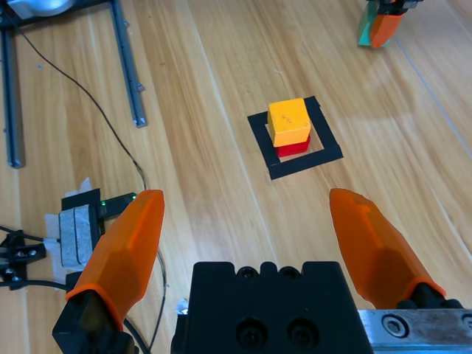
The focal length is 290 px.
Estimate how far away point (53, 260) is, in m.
0.372
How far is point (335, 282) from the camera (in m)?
0.077
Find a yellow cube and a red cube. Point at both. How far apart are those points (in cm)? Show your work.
Yellow cube: pixel (287, 118), depth ≈ 32.2 cm
Red cube: pixel (299, 147), depth ≈ 37.1 cm
Gap across the image ≈ 3.5 cm
Depth gap = 37.1 − 32.2 = 4.9 cm
Total distance = √(gap across the image² + depth gap²) = √(3.5² + 4.9²) = 6.0 cm
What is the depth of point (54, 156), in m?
0.421
